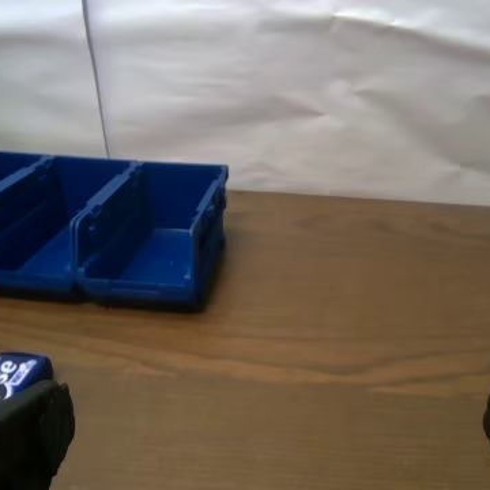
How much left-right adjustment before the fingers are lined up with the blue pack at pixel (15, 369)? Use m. 0.179 to the left
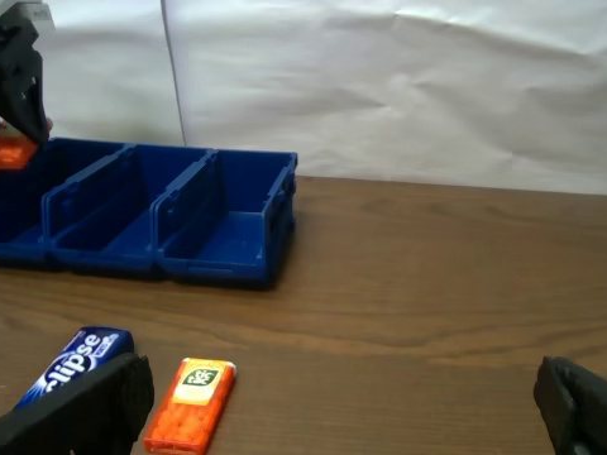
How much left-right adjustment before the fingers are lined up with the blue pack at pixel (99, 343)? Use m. 0.178 to the left
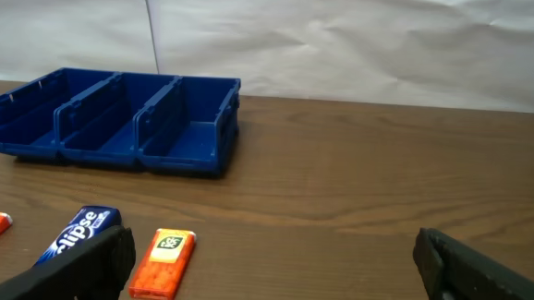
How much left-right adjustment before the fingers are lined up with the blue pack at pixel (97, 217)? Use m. 0.177 to the left
